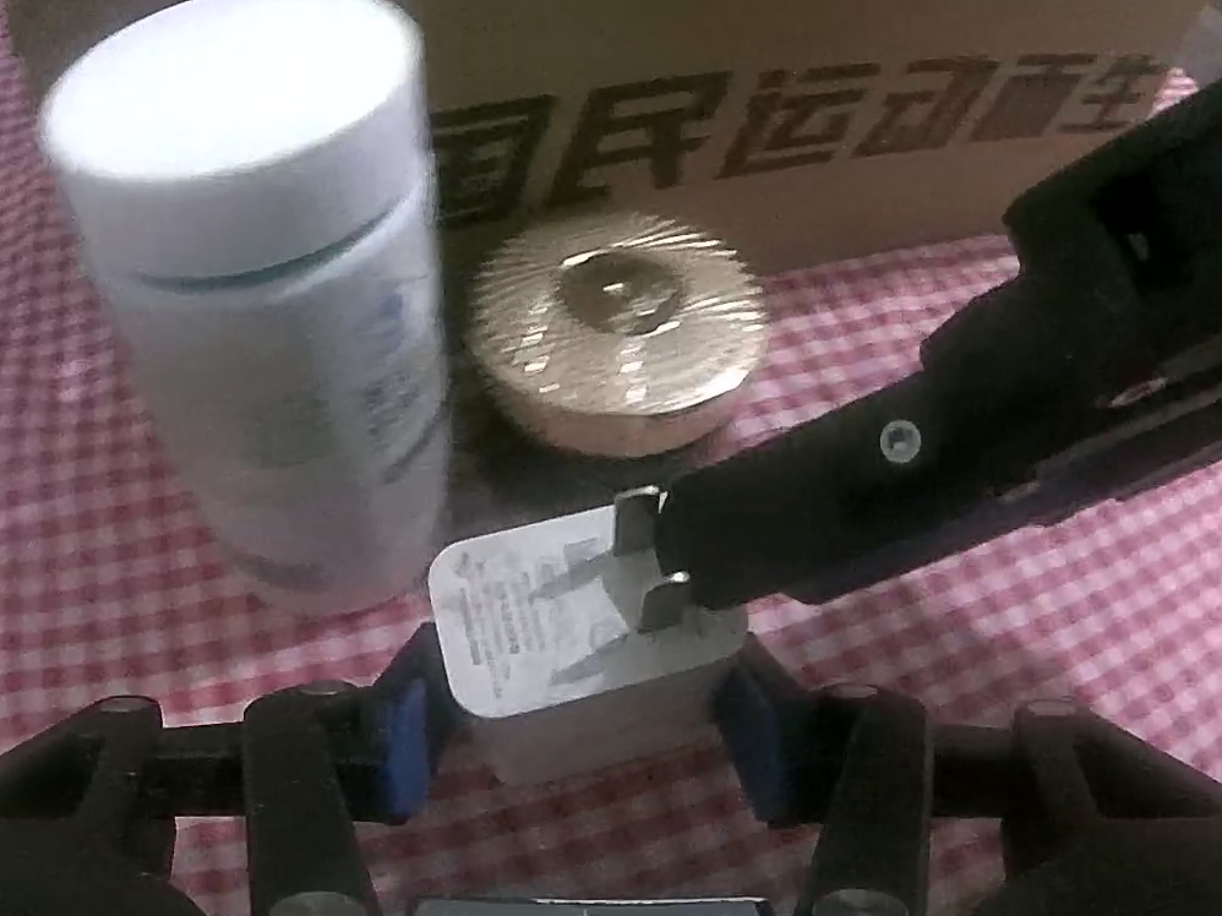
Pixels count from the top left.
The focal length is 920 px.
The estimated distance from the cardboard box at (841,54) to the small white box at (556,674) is 14.5 cm.
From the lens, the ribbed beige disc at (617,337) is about 16.6 cm away.
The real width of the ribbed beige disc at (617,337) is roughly 5.4 cm.
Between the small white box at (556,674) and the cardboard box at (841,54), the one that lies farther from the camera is the cardboard box.
